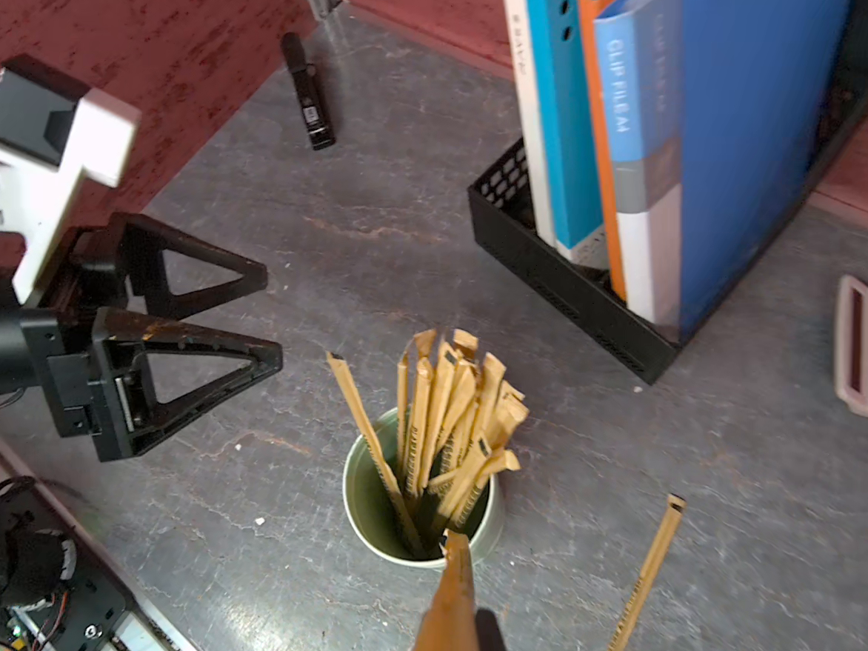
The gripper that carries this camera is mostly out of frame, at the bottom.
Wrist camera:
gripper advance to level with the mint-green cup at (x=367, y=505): 223 mm
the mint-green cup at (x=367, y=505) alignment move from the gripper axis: 75 mm to the left; 168 mm down
